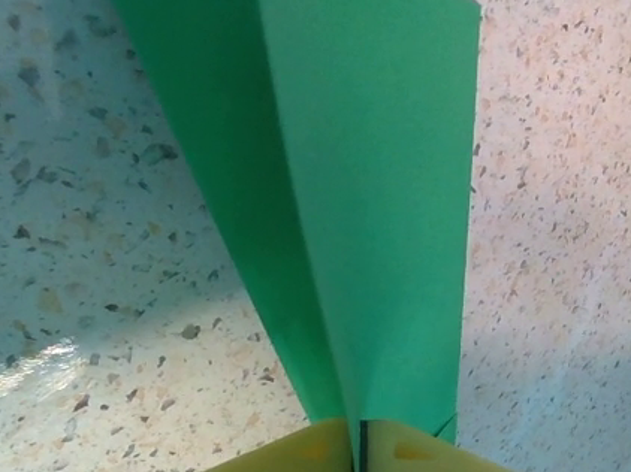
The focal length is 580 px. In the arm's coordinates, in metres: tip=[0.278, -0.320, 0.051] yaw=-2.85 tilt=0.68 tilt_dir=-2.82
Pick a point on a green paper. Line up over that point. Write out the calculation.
Green paper: at (361, 177)
Going straight down, the gripper lands at: (239, 333)
Error right in the picture ≈ 0.030 m
Error up in the picture ≈ 0.029 m
Picture right, in the arm's axes = (cos(yaw), sin(yaw)) = (cos(-2.85), sin(-2.85)) = (-0.958, -0.287)
Picture up, in the arm's axes = (-sin(yaw), cos(yaw)) = (0.287, -0.958)
Move = error right × picture right + error up × picture up = 0.030 × (-0.958, -0.287) + 0.029 × (0.287, -0.958) = (-0.020, -0.036) m
Goal = tip + move = (0.278, -0.320) + (-0.020, -0.036) = (0.258, -0.356) m
Length of the move = √((-0.020)² + (-0.036)²) = 0.041 m
Lined up before moving (within 0.02 m)? 0.041 ≥ 0.02, so no
